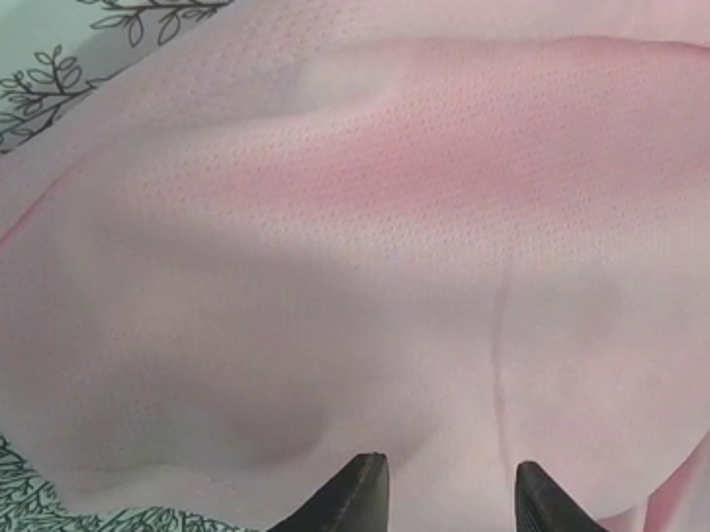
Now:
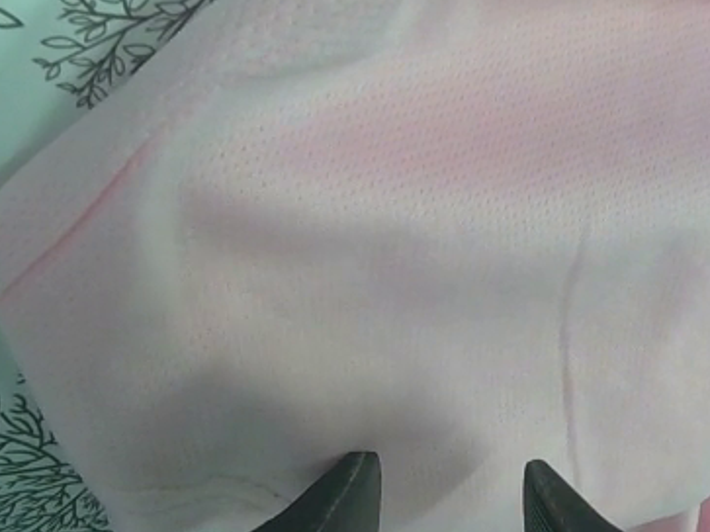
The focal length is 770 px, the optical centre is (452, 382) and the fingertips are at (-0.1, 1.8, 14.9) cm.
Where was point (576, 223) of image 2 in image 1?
[499, 252]
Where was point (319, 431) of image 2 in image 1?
[254, 426]
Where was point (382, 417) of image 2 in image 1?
[314, 416]
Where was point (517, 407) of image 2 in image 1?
[449, 413]
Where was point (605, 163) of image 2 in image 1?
[528, 198]
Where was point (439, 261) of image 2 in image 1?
[363, 282]
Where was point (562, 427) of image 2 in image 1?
[494, 431]
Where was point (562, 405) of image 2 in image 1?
[494, 412]
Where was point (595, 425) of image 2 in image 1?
[527, 430]
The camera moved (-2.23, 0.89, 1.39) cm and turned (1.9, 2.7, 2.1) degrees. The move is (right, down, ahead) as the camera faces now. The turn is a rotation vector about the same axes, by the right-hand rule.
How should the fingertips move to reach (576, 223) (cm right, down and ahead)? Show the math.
Match in image 1: (499, 252)
Lens distortion: small
Corrected for the turn = (499, 252) rotated by (-1.9, -2.7, -2.1) degrees = (458, 277)
Disparity in x = 458 - 576 = -118 px
Pixels from centre = 458 - 452 = 6 px
Depth = (focal length · move right - pixels from centre · move ahead) / disparity = (770 · (-2.23) - 6 · 1.39) / (-118) = (-1717.1 - 8.34) / (-118) = -1725.44 / (-118) = 14.6 cm
Right of the camera = (x - centre x) · depth / focal length = (576 - 452) · 14.6 / 770 = 2.4 cm
Down from the camera = (y - centre y) · depth / focal length = (223 - 382) · 14.6 / 770 = -3.0 cm
Offset = (right, down, depth) - fingertips = (2.4, -3.0, 14.6) - (-0.1, 1.8, 14.9) = (2.5, -4.8, -0.3) cm
Between the fingers? no
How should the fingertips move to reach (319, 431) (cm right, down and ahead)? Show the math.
Match in image 1: (254, 426)
Lens distortion: small
Corrected for the turn = (254, 426) rotated by (-1.9, -2.7, -2.1) degrees = (216, 460)
Disparity in x = 216 - 319 = -103 px
Pixels from centre = 216 - 452 = -236 px
Depth = (focal length · move right - pixels from centre · move ahead) / disparity = (770 · (-2.23) - (-236) · 1.39) / (-103) = (-1717.1 - (-328.04)) / (-103) = -1389.06 / (-103) = 13.5 cm
Right of the camera = (x - centre x) · depth / focal length = (319 - 452) · 13.5 / 770 = -2.3 cm
Down from the camera = (y - centre y) · depth / focal length = (431 - 382) · 13.5 / 770 = 0.9 cm
Offset = (right, down, depth) - fingertips = (-2.3, 0.9, 13.5) - (-0.1, 1.8, 14.9) = (-2.2, -0.9, -1.4) cm
Between the fingers? maybe
